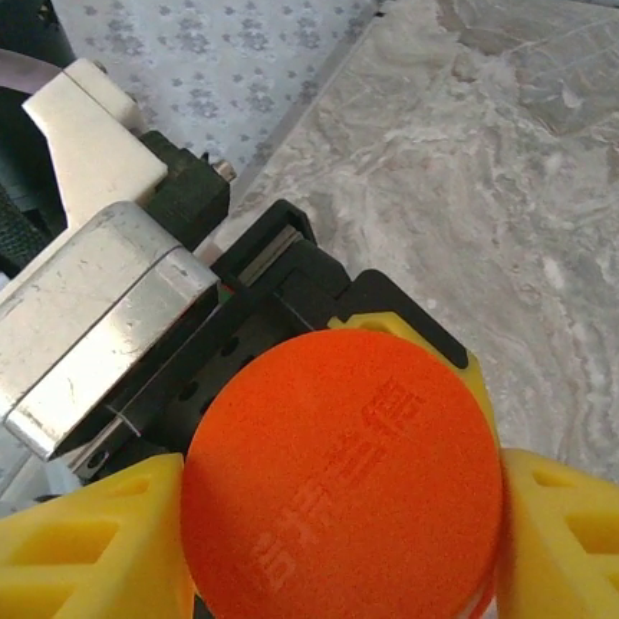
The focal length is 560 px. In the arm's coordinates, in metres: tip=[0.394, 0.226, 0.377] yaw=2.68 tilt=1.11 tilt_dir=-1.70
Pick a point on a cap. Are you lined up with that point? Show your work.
Cap: at (341, 489)
Spot straight below the gripper: (341, 487)
Gap right in the image ≈ 0.008 m
Gap up in the image ≈ -0.003 m
Image right, in the arm's axes = (cos(yaw), sin(yaw)) = (cos(2.68), sin(2.68)) = (-0.895, 0.445)
Image up, in the arm's axes = (-sin(yaw), cos(yaw)) = (-0.445, -0.895)
Move = gap right × image right + gap up × image up = 0.008 × (-0.895, 0.445) + (-0.003) × (-0.445, -0.895) = (-0.006, 0.006) m
Target = tip + move = (0.394, 0.226) + (-0.006, 0.006) = (0.388, 0.232) m
Distance to move = √((-0.006)² + 0.006²) = 0.008 m
Lined up (within 0.02 m)? 0.008 < 0.02, so yes
